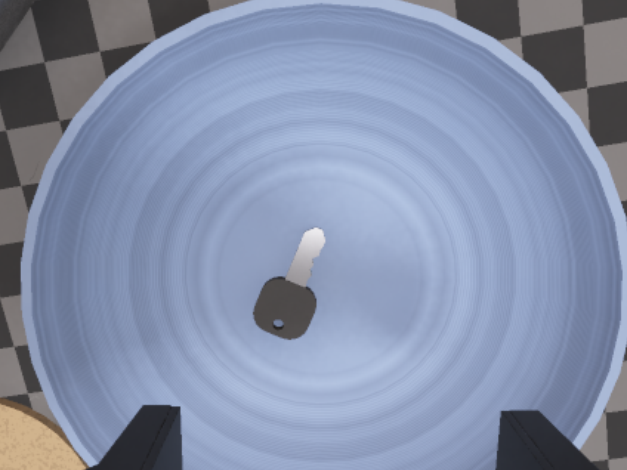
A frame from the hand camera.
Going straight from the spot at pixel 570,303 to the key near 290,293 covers 9.0 centimetres.
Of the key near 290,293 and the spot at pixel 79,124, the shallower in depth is the spot at pixel 79,124.
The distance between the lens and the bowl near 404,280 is 19.3 centimetres.
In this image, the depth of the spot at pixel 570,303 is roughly 16.9 centimetres.
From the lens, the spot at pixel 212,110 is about 16.9 centimetres away.
